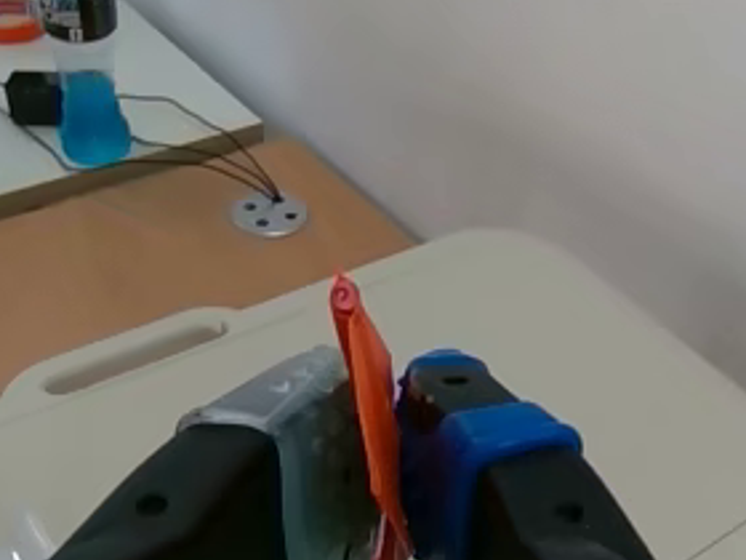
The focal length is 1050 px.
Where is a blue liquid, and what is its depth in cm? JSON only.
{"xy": [94, 129], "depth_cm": 105.3}
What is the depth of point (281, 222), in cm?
104.4
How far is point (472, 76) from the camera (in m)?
0.888
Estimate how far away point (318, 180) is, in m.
1.105
